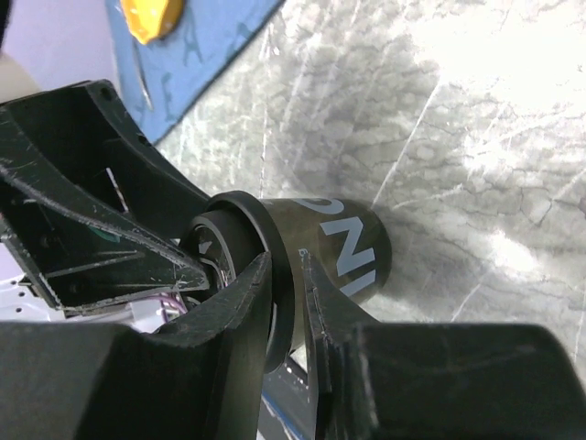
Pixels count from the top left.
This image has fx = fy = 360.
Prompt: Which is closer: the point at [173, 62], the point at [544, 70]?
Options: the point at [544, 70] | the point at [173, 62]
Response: the point at [544, 70]

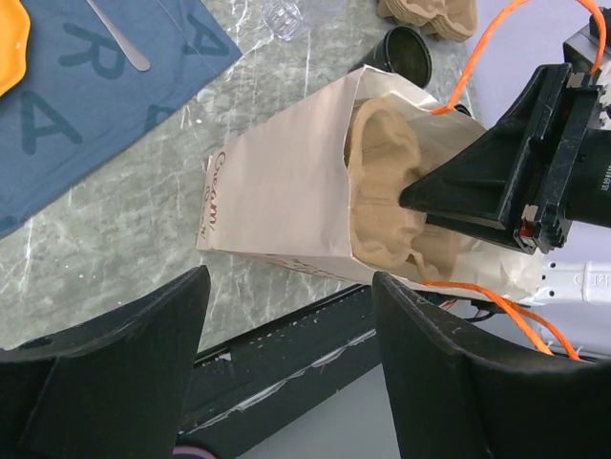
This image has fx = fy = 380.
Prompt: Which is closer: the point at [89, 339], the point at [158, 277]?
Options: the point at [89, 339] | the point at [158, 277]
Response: the point at [89, 339]

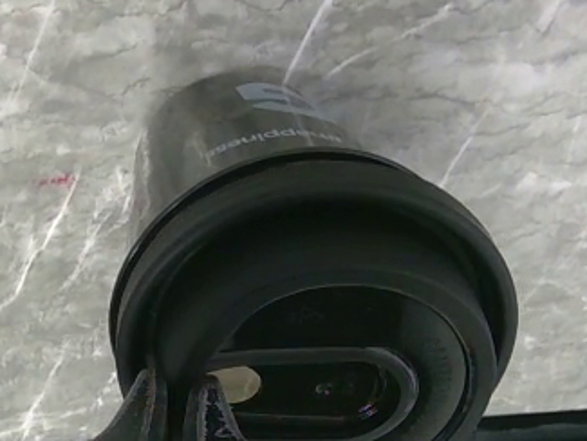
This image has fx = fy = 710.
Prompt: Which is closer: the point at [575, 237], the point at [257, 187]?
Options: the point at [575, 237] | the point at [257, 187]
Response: the point at [257, 187]

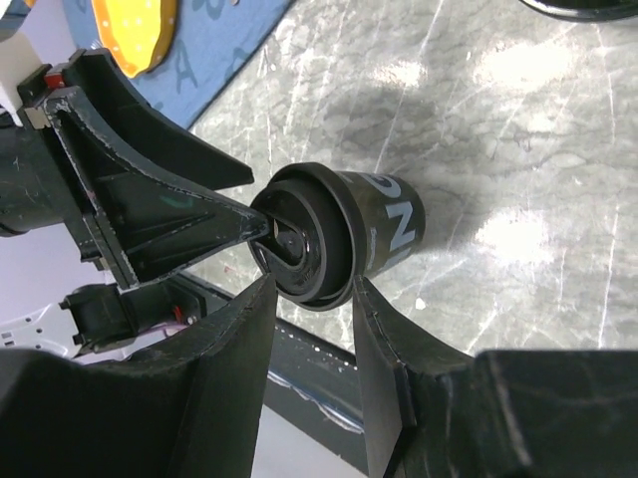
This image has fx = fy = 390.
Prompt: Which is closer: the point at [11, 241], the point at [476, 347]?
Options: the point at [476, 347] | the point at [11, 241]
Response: the point at [476, 347]

